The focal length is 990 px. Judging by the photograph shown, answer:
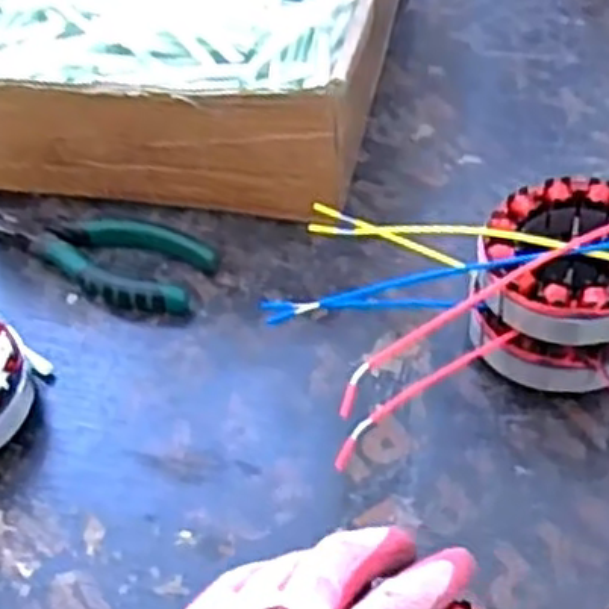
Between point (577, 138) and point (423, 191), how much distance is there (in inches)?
4.14

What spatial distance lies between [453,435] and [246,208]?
0.181m

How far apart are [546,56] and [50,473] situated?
0.419m

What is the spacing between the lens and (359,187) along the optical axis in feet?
1.887

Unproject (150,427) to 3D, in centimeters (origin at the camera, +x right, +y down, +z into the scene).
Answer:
(-7.2, 5.9, 46.5)

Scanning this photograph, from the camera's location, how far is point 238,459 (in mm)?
452

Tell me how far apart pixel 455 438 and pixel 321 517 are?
0.074 m

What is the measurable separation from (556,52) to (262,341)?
30.8 cm

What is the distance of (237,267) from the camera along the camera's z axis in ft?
1.768

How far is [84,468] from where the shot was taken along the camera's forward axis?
457mm

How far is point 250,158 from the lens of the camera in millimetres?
523

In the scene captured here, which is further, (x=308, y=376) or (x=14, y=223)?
(x=14, y=223)

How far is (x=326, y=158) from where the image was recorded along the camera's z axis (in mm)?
514

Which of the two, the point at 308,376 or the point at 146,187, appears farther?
the point at 146,187

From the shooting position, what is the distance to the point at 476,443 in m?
0.452

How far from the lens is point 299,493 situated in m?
0.438

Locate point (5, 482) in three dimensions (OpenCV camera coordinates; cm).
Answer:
(-13.8, 8.3, 45.4)

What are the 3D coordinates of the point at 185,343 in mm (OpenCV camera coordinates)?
(-60, 20, 505)

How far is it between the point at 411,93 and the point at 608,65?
131mm

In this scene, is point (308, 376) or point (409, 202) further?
point (409, 202)

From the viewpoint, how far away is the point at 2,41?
0.569 m
